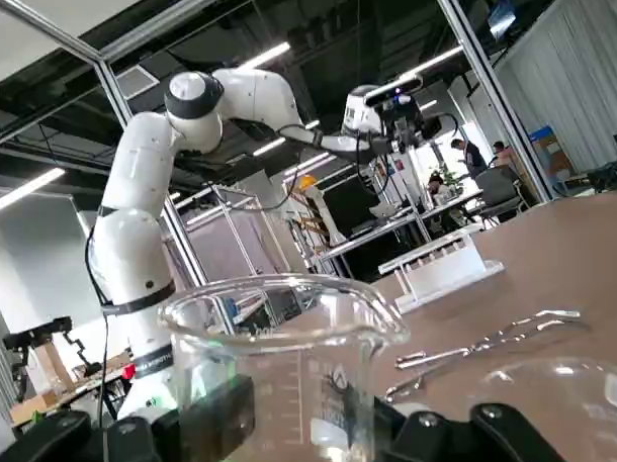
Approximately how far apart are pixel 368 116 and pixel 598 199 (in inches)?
24.72

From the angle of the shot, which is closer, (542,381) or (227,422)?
(227,422)

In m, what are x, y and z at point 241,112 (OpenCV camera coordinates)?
(-0.139, -0.246, 0.819)

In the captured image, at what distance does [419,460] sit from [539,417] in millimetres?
273

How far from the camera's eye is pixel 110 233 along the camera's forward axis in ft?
2.16

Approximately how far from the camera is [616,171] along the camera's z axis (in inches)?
37.38

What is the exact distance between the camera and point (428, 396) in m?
0.41

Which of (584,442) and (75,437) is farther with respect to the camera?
(584,442)

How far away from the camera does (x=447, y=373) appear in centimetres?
44.2

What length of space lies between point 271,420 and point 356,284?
60mm

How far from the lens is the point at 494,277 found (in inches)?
28.26

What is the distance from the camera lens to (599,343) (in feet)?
1.19

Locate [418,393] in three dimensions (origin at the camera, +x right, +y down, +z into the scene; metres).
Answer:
(0.123, 0.182, 0.432)

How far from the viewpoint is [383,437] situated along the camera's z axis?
0.09 metres

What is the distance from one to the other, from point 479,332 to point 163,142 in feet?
2.13

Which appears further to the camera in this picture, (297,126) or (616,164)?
(616,164)

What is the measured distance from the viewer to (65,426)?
0.10 metres

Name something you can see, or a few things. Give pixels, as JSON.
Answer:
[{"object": "small beaker", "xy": [292, 335]}]
